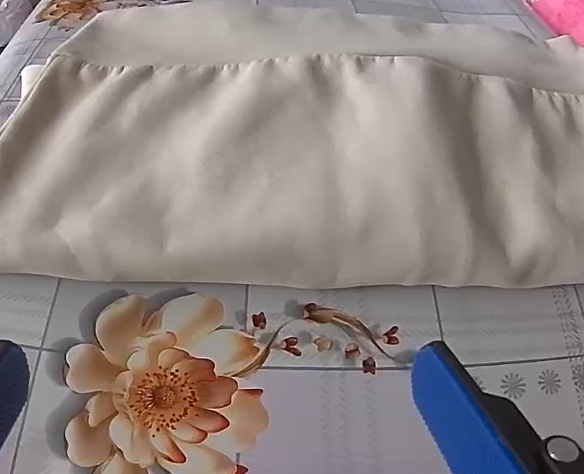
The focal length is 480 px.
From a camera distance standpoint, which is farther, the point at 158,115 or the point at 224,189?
the point at 158,115

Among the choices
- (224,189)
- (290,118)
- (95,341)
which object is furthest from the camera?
(290,118)

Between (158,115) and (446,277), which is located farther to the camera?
(158,115)

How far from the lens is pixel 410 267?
0.740 ft

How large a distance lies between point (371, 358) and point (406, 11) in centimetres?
37.6

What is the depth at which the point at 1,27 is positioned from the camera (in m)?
1.129

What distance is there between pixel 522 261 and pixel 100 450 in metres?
0.226

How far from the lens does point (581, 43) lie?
458mm

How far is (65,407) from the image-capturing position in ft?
0.629

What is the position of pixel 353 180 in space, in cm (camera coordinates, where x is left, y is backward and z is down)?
(-3.1, -23.8, -2.8)

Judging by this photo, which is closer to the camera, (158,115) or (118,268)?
(118,268)

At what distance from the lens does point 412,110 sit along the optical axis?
259mm

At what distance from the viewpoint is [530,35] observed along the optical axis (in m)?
0.437

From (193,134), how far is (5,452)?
197 mm

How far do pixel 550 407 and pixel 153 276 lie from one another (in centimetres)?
21.6

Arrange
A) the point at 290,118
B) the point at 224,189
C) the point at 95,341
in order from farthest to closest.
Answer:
the point at 290,118
the point at 224,189
the point at 95,341

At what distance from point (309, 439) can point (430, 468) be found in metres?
0.058

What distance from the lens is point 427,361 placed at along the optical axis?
10.4 centimetres

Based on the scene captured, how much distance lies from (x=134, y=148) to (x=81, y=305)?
0.314 feet

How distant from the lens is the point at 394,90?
269mm

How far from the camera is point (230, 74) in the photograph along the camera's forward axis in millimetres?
292

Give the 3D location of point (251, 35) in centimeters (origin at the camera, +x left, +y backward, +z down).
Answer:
(2.5, -31.4, -14.2)

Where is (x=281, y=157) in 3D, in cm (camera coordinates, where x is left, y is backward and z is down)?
(0.5, -25.0, -4.2)
